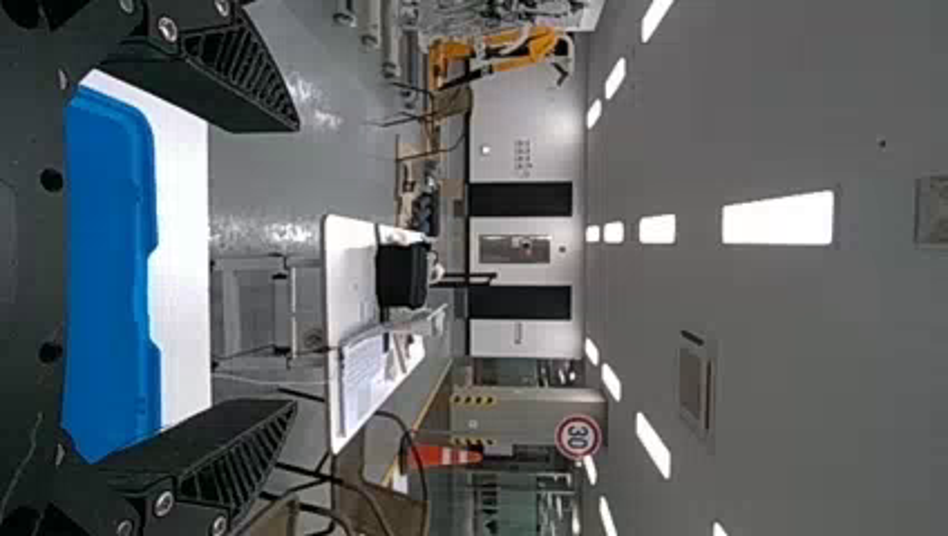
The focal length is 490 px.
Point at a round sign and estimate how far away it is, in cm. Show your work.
Position in the image: (577, 429)
Edge pixels: (557, 437), (600, 437)
Size in pixels = 600 - 557 = 43 px
Real size: about 45.0 cm
Distance = focal length * real size / size in pixels = 490 * 45.0 / 43 = 512.8 cm
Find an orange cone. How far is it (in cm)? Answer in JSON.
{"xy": [439, 456], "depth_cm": 490.4}
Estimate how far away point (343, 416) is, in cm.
122.4
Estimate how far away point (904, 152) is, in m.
1.941
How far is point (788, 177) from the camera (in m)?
2.742
